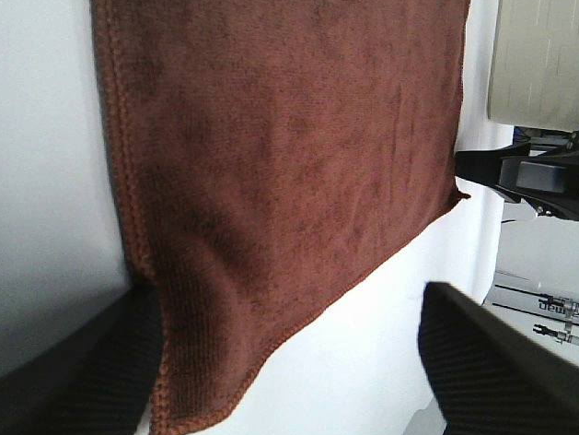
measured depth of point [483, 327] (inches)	4
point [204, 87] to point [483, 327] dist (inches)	4
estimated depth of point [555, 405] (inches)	3
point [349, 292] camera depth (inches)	9
